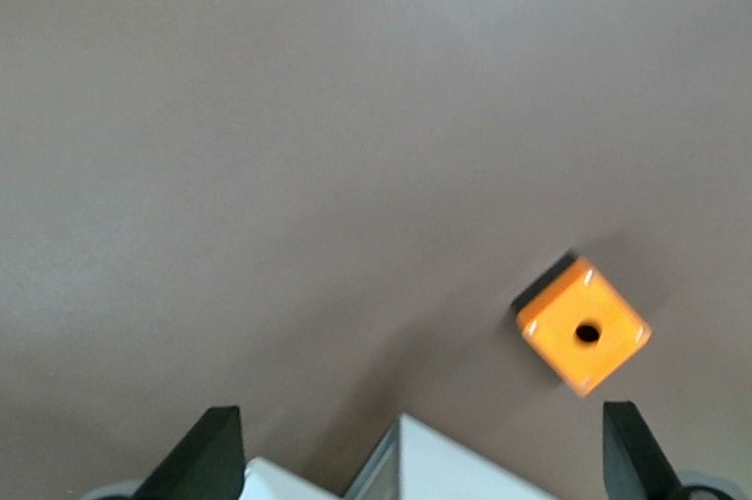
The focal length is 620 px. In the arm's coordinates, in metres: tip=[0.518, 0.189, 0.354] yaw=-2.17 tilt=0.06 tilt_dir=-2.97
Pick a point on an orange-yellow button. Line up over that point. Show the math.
Orange-yellow button: pixel (573, 317)
Spot straight below the gripper: (428, 197)
Gap right in the image ≈ 0.111 m
Gap up in the image ≈ -0.086 m
Image right, in the arm's axes = (cos(yaw), sin(yaw)) = (cos(-2.17), sin(-2.17)) = (-0.564, -0.826)
Image up, in the arm's axes = (-sin(yaw), cos(yaw)) = (0.826, -0.564)
Move = gap right * image right + gap up * image up = 0.111 * (-0.564, -0.826) + (-0.086) * (0.826, -0.564) = (-0.134, -0.043) m
Target = tip + move = (0.518, 0.189) + (-0.134, -0.043) = (0.384, 0.146) m
Length of the move = sqrt((-0.134)^2 + (-0.043)^2) = 0.141 m
Already lined up (within 0.02 m)? 0.141 >= 0.02, so no
